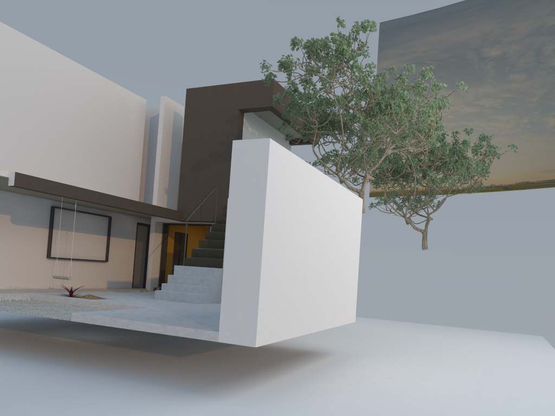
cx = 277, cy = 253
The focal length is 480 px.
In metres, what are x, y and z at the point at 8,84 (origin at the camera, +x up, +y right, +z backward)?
(3.74, -5.95, -10.61)

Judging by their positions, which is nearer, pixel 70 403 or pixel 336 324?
pixel 70 403

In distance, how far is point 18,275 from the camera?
11.0 metres

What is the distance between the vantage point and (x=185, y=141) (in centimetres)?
1346

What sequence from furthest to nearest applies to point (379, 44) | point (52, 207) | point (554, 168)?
point (379, 44)
point (554, 168)
point (52, 207)

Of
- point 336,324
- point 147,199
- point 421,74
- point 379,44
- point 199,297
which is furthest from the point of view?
point 379,44

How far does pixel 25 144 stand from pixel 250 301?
8463mm

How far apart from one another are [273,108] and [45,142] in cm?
569

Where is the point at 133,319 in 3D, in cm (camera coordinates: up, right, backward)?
(-86, -187, -621)

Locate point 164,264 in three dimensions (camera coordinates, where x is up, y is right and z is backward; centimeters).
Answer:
(-33, -343, -1450)

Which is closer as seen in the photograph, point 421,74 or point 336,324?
point 336,324

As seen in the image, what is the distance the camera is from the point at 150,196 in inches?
601

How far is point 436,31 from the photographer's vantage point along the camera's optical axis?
73.7ft

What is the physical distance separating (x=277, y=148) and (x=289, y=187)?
0.57 metres

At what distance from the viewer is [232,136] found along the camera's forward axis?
42.1 feet

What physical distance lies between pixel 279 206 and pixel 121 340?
196 inches

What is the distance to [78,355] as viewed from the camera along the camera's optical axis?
7.38m

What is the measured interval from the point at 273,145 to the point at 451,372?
16.8 feet

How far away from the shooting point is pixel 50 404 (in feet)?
15.9

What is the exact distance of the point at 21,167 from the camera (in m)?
11.0

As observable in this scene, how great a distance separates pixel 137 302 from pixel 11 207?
4.39 metres

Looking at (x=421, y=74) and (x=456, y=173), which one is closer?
(x=421, y=74)

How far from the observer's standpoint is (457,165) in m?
16.5
